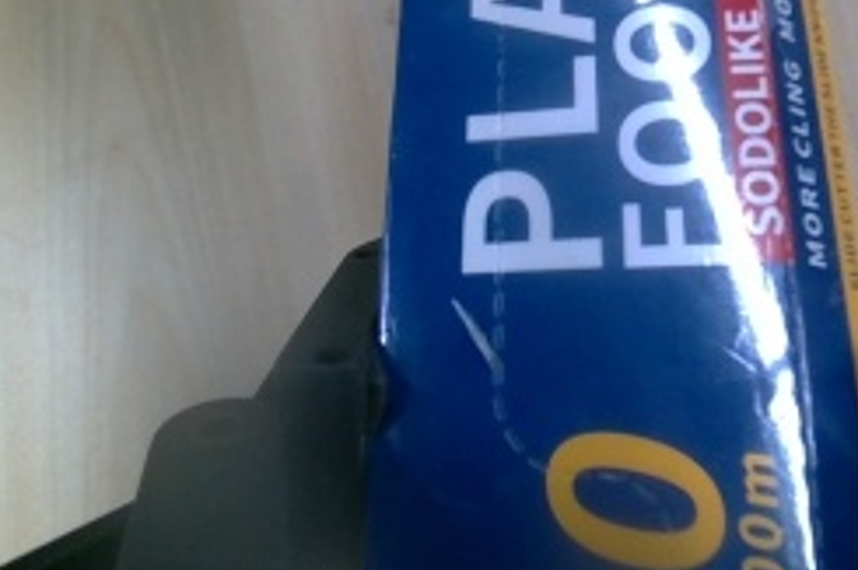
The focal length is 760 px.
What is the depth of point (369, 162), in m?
0.20
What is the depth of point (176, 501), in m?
0.06
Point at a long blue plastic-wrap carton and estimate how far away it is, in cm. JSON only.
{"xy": [635, 515], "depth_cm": 6.9}
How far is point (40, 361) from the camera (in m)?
0.18
